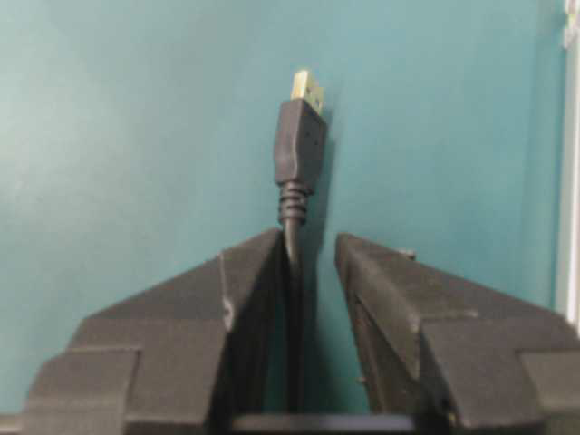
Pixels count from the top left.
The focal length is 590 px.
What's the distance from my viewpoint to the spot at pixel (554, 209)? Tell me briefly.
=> Its depth is about 15.0 cm.
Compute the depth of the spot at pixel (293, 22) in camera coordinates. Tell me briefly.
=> I'd say 17.2 cm.
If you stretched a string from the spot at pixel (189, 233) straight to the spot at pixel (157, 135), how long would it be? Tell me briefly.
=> Around 3.0 cm, point to point.
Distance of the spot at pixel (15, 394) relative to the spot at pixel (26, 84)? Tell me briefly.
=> approx 8.3 cm
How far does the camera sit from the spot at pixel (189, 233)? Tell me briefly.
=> Roughly 14.5 cm.
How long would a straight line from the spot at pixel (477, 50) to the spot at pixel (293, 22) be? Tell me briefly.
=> Somewhere around 5.5 cm.
